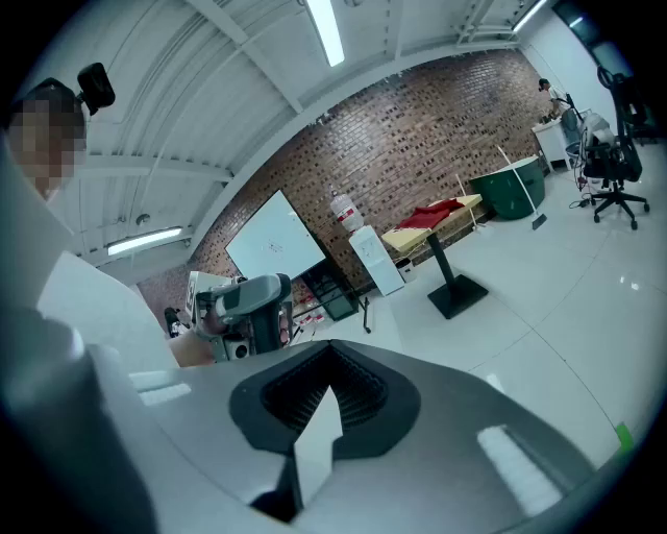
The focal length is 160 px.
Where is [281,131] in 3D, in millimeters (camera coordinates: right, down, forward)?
(-730, -1937, 1838)

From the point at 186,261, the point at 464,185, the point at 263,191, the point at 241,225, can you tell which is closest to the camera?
the point at 464,185

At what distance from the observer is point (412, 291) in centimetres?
165.7

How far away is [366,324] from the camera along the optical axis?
1533mm

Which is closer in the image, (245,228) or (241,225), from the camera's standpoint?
(245,228)

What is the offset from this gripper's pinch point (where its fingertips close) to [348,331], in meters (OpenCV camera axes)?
(0.202, 0.729, 1.663)

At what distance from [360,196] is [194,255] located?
143.12 inches

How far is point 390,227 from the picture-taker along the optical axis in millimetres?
2013

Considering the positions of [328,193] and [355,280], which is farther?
[355,280]

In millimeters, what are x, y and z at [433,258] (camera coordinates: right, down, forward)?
(1386, -92, 1949)

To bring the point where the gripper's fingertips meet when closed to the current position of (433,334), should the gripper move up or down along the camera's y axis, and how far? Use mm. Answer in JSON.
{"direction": "down", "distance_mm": 472}

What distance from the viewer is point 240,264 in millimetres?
1988

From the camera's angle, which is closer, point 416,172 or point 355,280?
point 416,172

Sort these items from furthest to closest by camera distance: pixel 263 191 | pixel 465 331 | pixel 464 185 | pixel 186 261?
1. pixel 186 261
2. pixel 263 191
3. pixel 464 185
4. pixel 465 331

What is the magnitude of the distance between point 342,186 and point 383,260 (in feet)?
3.622

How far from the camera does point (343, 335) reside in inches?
69.07

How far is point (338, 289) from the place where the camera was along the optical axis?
1.966 metres

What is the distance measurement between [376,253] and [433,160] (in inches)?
58.35

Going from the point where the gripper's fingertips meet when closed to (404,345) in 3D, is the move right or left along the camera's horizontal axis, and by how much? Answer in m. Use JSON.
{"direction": "right", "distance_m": 0.583}

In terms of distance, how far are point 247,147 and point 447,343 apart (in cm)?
339.5

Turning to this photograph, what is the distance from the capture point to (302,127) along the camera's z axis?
177.8cm

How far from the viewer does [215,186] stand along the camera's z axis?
2272 mm

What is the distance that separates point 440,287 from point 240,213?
297.7 cm

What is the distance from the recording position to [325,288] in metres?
1.991

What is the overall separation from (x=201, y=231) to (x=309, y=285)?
8.550ft

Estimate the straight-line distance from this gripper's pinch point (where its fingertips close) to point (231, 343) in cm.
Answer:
14.8

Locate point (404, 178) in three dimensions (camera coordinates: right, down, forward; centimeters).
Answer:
(93.8, -110.8, 177.9)
